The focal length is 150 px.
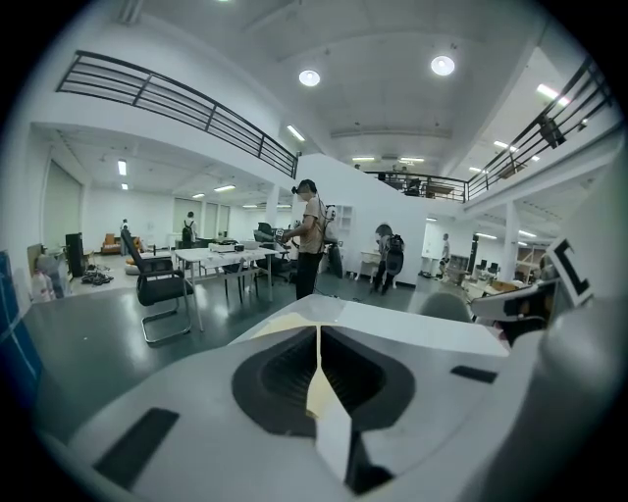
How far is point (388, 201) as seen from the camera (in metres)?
3.589

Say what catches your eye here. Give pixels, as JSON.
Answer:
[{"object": "pants", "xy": [285, 325]}]

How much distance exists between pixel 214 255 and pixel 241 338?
1241mm

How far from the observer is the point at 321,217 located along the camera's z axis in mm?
1557

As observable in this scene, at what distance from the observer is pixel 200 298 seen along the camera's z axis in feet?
5.791

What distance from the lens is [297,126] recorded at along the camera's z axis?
474.0 cm

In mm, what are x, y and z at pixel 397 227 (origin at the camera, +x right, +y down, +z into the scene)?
(2091, -624, 3538)

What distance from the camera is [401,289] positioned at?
3.204 metres

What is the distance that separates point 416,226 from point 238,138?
4963mm

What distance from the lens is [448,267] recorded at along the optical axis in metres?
4.696

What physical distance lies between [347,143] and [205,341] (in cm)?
897.8

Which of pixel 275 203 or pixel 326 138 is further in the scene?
pixel 326 138

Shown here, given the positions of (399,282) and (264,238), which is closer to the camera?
(264,238)

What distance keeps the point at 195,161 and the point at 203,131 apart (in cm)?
73.0

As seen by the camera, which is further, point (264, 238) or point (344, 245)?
point (344, 245)

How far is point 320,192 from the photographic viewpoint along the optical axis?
4323 millimetres

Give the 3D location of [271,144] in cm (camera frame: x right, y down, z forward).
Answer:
(-139.8, -330.2, 386.4)

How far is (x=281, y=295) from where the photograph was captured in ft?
7.663
